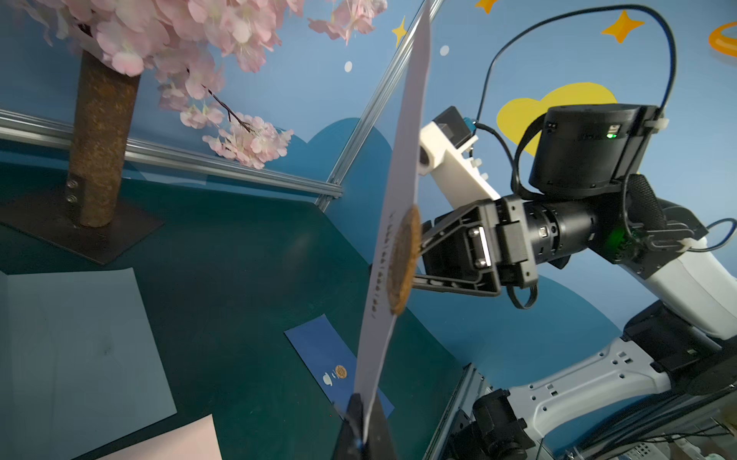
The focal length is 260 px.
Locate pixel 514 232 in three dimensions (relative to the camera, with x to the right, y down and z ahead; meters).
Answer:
(0.108, -0.012, 0.184)

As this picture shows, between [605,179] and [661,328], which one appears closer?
[605,179]

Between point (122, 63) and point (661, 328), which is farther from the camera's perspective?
point (661, 328)

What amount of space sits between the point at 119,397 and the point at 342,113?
712 millimetres

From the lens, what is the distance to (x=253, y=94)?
54.1 cm

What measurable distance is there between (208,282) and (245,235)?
6.14 inches

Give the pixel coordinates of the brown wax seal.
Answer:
(403, 259)

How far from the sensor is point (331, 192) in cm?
85.8

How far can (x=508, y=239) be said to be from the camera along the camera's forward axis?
184mm

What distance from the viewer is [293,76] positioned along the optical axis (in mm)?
569

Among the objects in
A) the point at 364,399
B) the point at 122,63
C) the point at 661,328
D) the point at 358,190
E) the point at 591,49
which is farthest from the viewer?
the point at 358,190

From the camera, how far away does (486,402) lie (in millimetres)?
455

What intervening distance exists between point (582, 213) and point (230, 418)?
423mm

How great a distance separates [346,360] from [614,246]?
0.413 meters

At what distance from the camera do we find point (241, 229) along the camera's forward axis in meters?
0.568

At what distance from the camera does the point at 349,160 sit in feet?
2.782

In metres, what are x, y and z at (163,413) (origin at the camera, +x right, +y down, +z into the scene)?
(-0.220, 0.167, 0.283)

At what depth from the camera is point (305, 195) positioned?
84.2 centimetres
